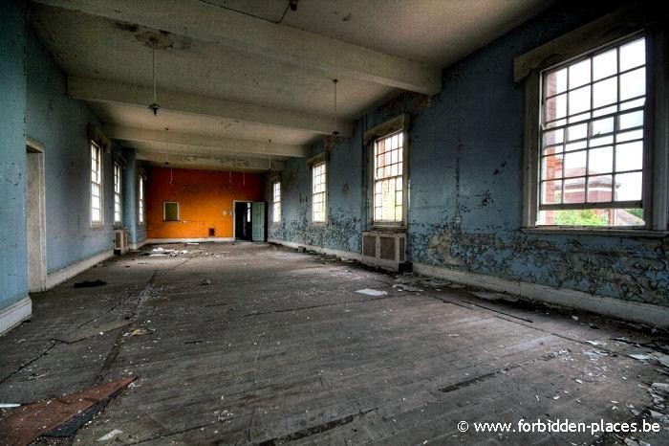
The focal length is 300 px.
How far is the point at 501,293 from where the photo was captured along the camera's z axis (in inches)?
159

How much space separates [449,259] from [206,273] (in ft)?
14.4

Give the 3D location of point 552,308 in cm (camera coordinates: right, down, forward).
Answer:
(243, 95, 334)

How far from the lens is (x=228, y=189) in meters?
14.6

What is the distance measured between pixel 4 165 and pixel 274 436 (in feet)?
10.9

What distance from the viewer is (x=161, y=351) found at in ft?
7.35

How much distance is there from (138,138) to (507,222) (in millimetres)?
9141

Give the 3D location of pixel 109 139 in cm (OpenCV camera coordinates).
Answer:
(-616, -229, 823)

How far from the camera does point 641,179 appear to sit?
9.33ft

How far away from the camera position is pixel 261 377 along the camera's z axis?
1862 mm

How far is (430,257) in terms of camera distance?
5328mm

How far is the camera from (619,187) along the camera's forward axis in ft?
9.92

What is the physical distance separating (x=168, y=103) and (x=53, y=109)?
5.80ft

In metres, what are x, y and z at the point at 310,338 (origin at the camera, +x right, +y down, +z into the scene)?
(-0.20, 0.97, 2.52)

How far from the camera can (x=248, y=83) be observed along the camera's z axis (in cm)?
556

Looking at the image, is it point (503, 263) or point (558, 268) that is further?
point (503, 263)

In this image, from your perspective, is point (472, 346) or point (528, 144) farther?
point (528, 144)

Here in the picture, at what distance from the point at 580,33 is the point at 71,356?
218 inches

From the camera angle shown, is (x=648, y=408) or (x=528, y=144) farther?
(x=528, y=144)

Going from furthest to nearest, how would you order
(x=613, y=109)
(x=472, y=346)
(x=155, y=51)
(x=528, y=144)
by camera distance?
(x=155, y=51), (x=528, y=144), (x=613, y=109), (x=472, y=346)

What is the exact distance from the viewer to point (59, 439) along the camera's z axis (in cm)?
131

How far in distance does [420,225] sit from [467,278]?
4.40 ft

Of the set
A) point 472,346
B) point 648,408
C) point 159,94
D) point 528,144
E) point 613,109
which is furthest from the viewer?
point 159,94
